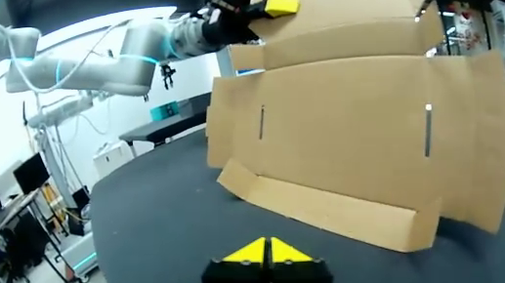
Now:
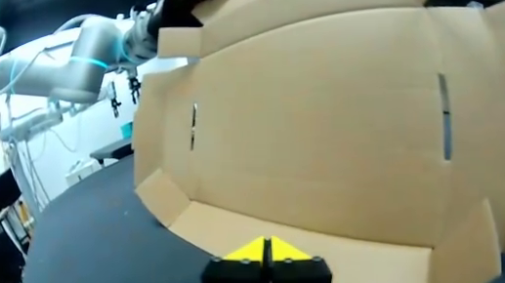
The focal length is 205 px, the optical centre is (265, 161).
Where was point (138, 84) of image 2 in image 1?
[170, 71]
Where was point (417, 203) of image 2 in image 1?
[403, 187]
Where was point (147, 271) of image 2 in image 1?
[236, 227]
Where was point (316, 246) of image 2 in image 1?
[345, 208]
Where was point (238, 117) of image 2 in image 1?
[299, 126]
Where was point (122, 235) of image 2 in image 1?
[203, 206]
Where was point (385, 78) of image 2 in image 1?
[391, 115]
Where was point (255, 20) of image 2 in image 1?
[311, 57]
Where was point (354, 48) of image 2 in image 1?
[375, 93]
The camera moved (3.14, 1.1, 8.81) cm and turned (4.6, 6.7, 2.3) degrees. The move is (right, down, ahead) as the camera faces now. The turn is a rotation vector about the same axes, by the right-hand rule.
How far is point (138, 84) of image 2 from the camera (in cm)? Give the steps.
In image 1: (170, 71)
Lens distortion: too large to triangulate
Estimated depth ≈ 119.0 cm
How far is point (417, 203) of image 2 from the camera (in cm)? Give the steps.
In image 1: (403, 187)
Lens distortion: too large to triangulate
Estimated depth ≈ 8.6 cm
